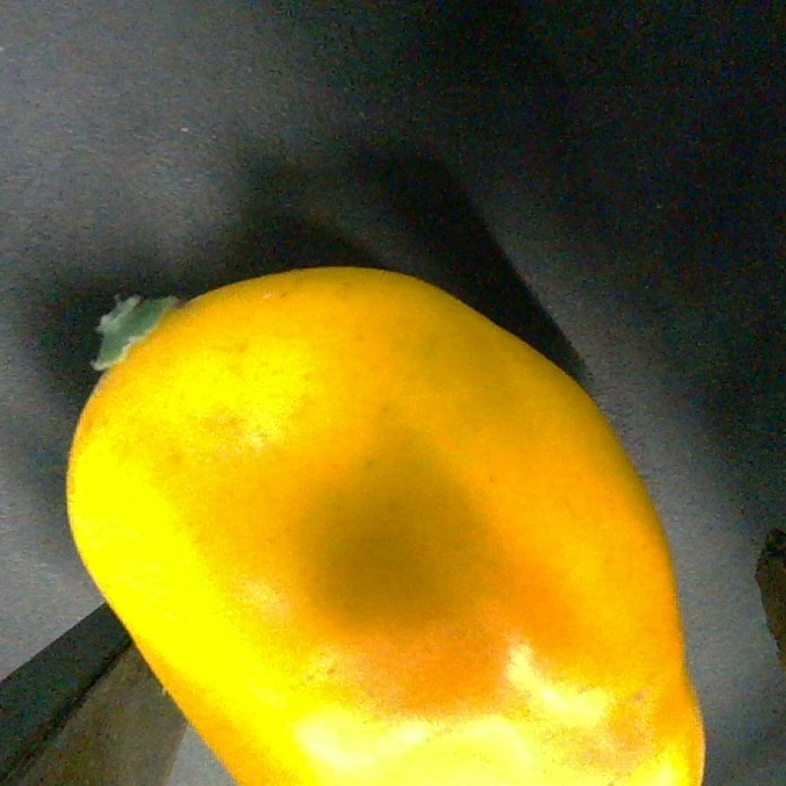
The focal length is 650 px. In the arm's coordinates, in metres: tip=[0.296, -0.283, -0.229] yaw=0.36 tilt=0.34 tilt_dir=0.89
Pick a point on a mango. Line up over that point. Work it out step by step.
Mango: pixel (388, 557)
Spot straight below the gripper: (474, 547)
Error right in the image ≈ -0.020 m
Error up in the image ≈ 0.017 m
Image right, in the arm's axes = (cos(yaw), sin(yaw)) = (cos(0.36), sin(0.36)) = (0.936, 0.352)
Image up, in the arm's axes = (-sin(yaw), cos(yaw)) = (-0.352, 0.936)
Move = error right · image right + error up · image up = -0.020 · (0.936, 0.352) + 0.017 · (-0.352, 0.936) = (-0.025, 0.009) m
New position = tip + move = (0.296, -0.283) + (-0.025, 0.009) = (0.271, -0.274) m
Length of the move = √((-0.025)² + 0.009²) = 0.027 m
Lined up before moving (within 0.02 m)? 0.027 ≥ 0.02, so no
